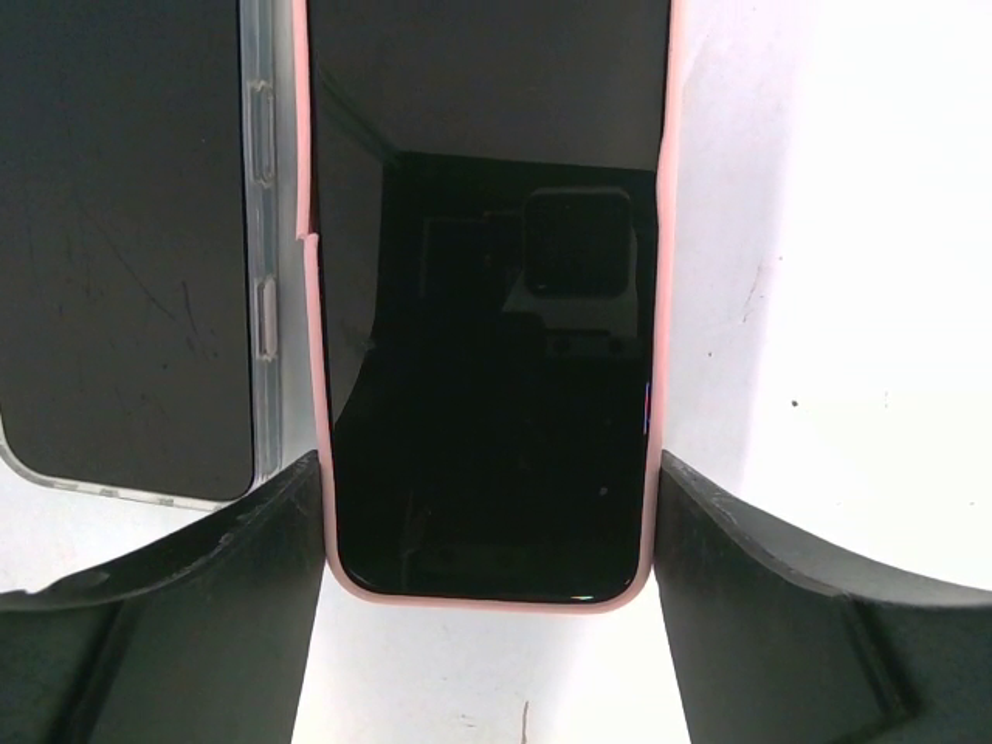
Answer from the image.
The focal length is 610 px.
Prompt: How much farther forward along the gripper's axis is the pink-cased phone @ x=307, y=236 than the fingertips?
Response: 1.7 centimetres

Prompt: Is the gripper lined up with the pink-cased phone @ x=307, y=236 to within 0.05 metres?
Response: no

